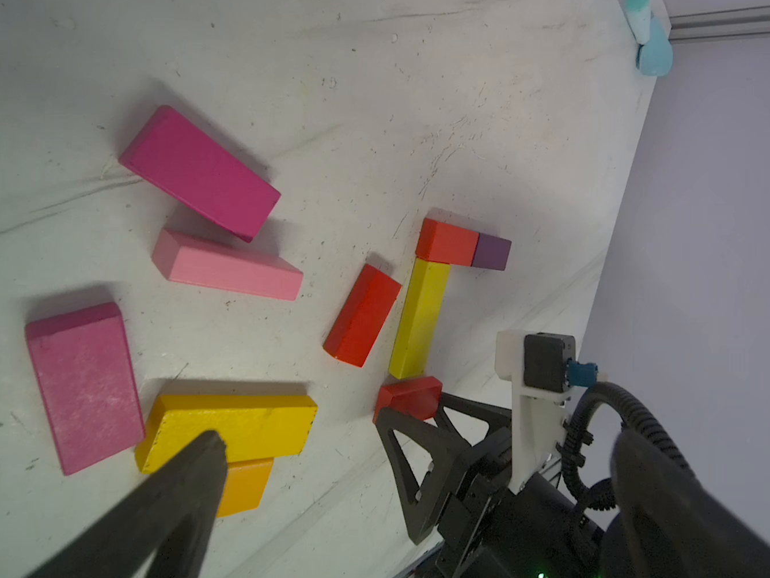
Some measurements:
Prompt: To reach the orange block at [243, 484], how far do I go left or right, up or down, forward or back?
Response: 101 mm to the left, then 129 mm down, then 73 mm forward

Prompt: distance from fingertips to the light pink block at [228, 267]?
Response: 122 mm

Prompt: How far left/right must the TCP travel to sit in line with the loose red block at [365, 315]?
Response: 38 mm to the left

Prompt: How far are the pincers' tips from the dark purple block at [492, 251]?
Response: 275 mm

Prompt: Camera-to-loose red block at [365, 315] range?
Response: 260 mm

